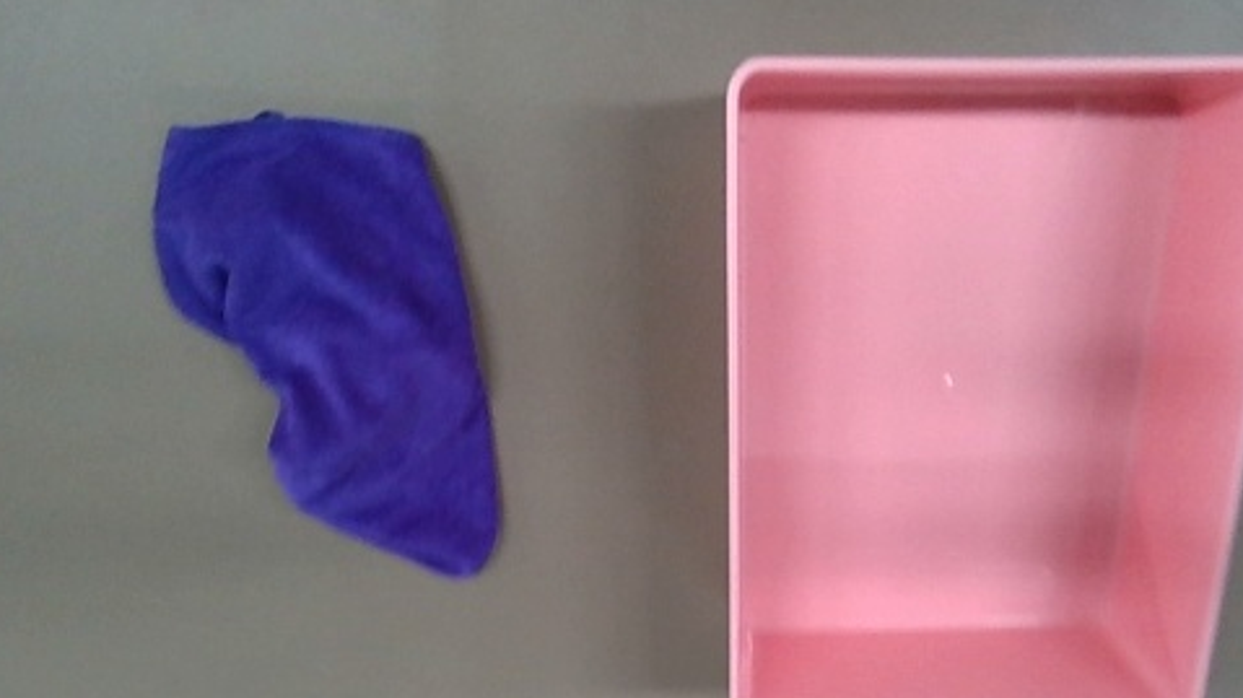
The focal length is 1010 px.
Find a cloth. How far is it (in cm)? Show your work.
Pixel: (336, 361)
Edges: (281, 115), (364, 540)
Size in the image = sqrt((364 - 281)^2 + (540 - 115)^2) = 433 px
Physical size: about 22.1 cm
Distance from the camera = focal length * physical size / size in the image = 1010 * 22.1 / 433 = 51.5 cm
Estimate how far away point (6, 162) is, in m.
0.496
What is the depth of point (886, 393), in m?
0.547
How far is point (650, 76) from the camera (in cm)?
48.8
